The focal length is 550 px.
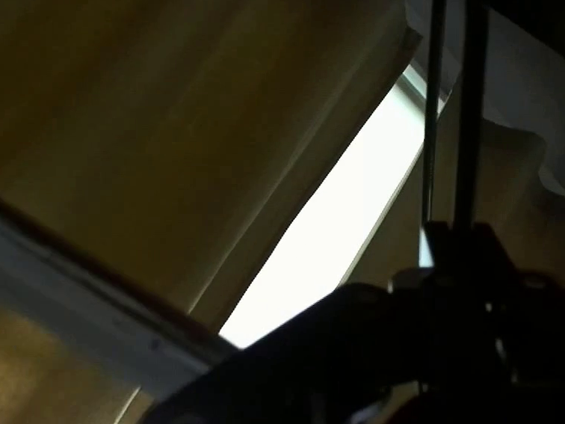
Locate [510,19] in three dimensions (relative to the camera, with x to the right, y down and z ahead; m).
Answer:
(0.616, -0.521, 1.408)

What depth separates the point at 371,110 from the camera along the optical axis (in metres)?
1.200

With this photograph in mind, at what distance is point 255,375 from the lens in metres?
0.097

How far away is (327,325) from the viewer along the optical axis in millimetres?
110

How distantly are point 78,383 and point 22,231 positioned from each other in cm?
84.5

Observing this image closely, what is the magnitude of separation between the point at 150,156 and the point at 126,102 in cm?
10.0

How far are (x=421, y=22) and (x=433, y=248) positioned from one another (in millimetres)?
1387

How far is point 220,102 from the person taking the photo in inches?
42.54

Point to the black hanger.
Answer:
[472, 99]

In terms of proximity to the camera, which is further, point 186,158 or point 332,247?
point 332,247

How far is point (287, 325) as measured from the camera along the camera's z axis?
0.112m

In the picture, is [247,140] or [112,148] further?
[247,140]

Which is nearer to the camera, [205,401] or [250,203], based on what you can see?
[205,401]

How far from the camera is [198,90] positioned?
1.059 meters

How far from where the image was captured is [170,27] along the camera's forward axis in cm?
100.5

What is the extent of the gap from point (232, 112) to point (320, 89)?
7.26 inches

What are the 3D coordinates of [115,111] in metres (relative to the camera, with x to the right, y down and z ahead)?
(-0.278, -0.170, 0.968)

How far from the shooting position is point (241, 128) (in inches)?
42.59
